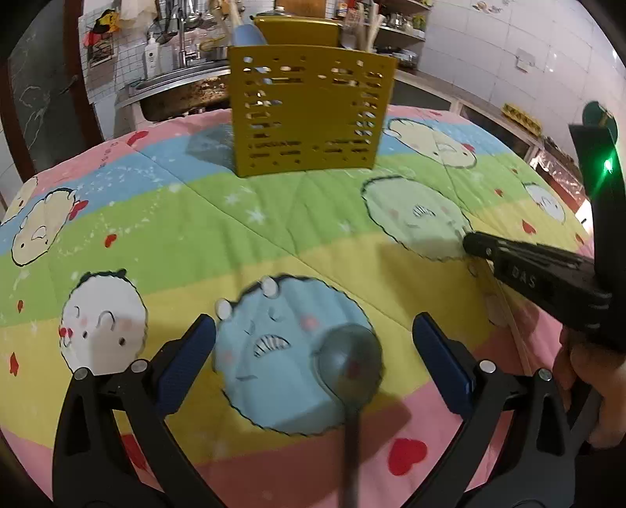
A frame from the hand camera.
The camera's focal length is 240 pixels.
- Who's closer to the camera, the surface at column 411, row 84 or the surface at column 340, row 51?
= surface at column 340, row 51
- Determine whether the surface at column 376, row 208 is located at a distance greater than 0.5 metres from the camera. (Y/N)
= N
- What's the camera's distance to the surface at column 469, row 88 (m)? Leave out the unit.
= 1.263
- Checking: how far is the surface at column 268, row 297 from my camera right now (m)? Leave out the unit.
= 0.148
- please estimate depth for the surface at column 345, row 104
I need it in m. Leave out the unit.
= 0.196
